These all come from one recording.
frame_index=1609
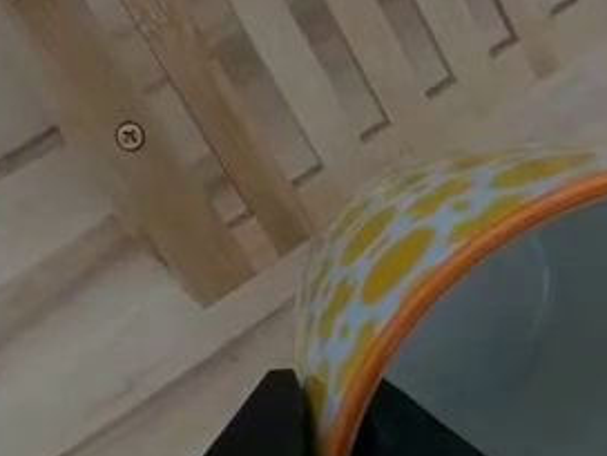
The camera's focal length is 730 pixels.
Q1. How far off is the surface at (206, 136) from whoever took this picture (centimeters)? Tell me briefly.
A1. 21.9 cm or so.

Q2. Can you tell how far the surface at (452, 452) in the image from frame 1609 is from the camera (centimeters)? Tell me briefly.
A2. 7.6 cm or so.

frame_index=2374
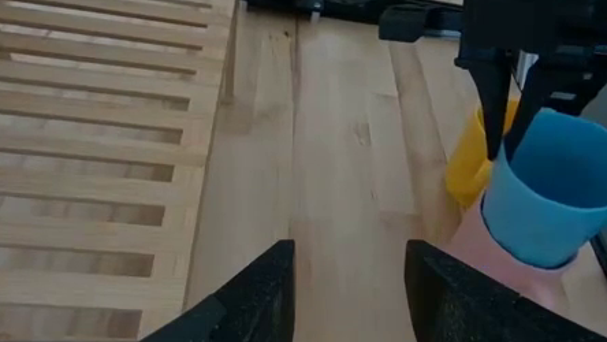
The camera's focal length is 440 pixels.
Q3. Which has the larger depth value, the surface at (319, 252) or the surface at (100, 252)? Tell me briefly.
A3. That's the surface at (319, 252).

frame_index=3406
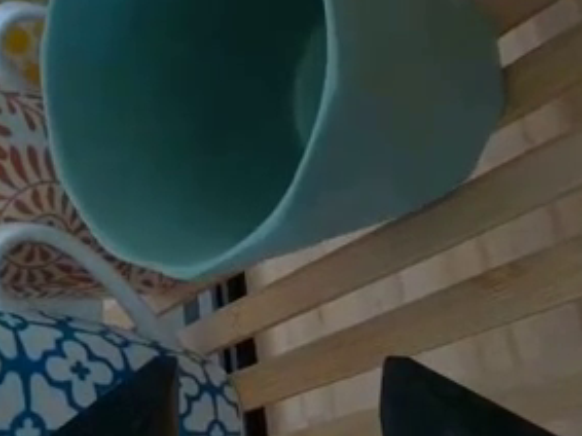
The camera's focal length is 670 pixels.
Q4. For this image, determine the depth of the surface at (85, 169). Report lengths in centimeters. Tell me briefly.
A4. It's 16.5 cm away.

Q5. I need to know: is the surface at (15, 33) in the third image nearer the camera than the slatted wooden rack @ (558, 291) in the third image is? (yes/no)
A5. No

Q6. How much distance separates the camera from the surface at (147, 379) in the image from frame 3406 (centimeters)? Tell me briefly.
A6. 9.2 cm.

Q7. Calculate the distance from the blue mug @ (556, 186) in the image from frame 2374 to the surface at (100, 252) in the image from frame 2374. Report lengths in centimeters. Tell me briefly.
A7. Around 31.3 cm.

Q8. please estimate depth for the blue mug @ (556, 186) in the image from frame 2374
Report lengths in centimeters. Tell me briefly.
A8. Estimated at 32.9 cm.

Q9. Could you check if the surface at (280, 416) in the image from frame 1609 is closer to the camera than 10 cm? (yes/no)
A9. Yes

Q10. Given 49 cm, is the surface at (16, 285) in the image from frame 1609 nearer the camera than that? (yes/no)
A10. Yes

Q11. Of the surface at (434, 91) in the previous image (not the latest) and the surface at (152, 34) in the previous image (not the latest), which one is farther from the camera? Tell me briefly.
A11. The surface at (434, 91) in the previous image (not the latest).

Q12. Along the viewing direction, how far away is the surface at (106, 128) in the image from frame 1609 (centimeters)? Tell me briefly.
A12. Looks like 20.9 cm.

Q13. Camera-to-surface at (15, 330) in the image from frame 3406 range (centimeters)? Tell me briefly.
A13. 18.8 cm.

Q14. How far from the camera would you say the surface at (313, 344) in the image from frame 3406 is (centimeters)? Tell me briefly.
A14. It's roughly 22.4 cm from the lens.

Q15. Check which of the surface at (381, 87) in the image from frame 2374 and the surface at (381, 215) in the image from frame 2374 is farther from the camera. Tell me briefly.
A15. Farther: the surface at (381, 87) in the image from frame 2374

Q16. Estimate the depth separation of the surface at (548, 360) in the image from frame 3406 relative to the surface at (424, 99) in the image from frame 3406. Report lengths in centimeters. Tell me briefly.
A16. Around 2.3 cm, I think.

